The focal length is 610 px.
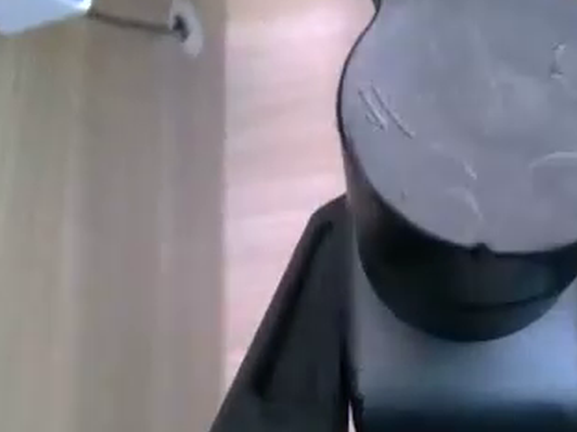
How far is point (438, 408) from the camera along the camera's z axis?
7.9 cm

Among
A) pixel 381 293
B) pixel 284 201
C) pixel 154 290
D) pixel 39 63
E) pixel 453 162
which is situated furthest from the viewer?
pixel 284 201

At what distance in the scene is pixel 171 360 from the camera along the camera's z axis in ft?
1.848

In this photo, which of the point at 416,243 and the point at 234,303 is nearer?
the point at 416,243

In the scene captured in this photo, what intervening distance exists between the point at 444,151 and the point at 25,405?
0.406 m

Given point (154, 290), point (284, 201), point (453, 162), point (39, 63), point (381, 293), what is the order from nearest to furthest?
point (453, 162)
point (381, 293)
point (39, 63)
point (154, 290)
point (284, 201)

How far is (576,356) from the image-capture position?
0.077 meters

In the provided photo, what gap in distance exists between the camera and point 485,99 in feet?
0.199

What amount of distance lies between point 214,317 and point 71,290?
207 mm

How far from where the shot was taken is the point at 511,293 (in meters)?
0.063

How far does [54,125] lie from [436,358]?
1.409 feet

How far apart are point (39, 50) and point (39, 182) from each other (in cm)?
9.3

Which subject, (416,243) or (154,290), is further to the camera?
(154,290)

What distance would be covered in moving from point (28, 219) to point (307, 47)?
1.257 feet

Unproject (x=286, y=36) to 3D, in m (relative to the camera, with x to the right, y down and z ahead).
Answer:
(0.001, -0.204, 0.713)

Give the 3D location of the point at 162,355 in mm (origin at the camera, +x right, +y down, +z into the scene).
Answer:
(-107, 122, 552)

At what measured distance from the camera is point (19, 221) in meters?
0.420

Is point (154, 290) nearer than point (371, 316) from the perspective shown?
No

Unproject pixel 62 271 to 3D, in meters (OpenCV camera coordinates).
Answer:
(-0.153, 0.039, 0.449)

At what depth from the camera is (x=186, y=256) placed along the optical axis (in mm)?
610

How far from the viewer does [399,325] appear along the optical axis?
0.267ft

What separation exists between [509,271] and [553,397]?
0.030 meters

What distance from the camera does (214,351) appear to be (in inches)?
24.78
